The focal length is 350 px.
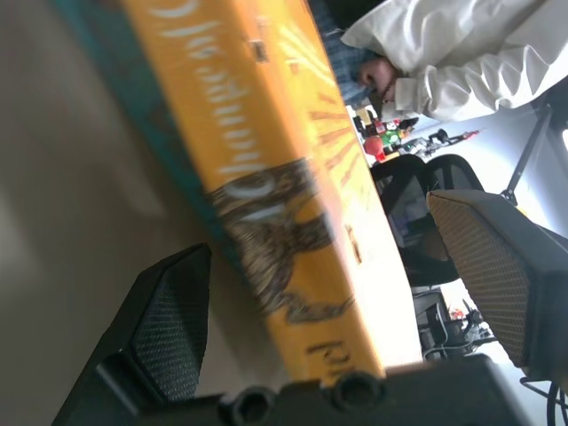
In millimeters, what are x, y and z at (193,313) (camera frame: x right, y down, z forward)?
(-23, 25, 89)

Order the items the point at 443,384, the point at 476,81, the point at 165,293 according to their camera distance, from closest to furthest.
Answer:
1. the point at 443,384
2. the point at 165,293
3. the point at 476,81

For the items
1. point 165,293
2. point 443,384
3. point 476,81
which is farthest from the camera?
point 476,81

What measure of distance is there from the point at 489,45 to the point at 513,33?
48 millimetres

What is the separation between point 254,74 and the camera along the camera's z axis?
72 millimetres

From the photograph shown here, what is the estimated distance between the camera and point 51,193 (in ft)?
0.305

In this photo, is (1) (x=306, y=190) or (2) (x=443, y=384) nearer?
(2) (x=443, y=384)

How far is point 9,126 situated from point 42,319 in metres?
0.049

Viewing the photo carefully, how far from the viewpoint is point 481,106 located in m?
0.796

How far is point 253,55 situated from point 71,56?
70 mm

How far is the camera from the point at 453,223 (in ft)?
0.303

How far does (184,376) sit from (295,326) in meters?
0.029

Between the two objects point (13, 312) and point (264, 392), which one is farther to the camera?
point (13, 312)

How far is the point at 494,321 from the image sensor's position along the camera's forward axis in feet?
0.257

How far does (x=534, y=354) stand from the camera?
67 millimetres

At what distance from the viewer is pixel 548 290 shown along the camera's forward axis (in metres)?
0.060

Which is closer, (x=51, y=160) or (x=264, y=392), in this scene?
(x=264, y=392)

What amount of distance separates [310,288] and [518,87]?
35.23 inches

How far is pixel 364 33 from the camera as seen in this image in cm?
77.3

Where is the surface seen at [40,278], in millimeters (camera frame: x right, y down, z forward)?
(-61, 16, 87)

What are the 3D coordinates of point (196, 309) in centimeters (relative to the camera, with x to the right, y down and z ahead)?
(-2.3, 2.4, 9.0)

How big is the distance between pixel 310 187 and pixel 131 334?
0.154 feet

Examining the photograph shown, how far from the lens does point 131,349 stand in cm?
6.4
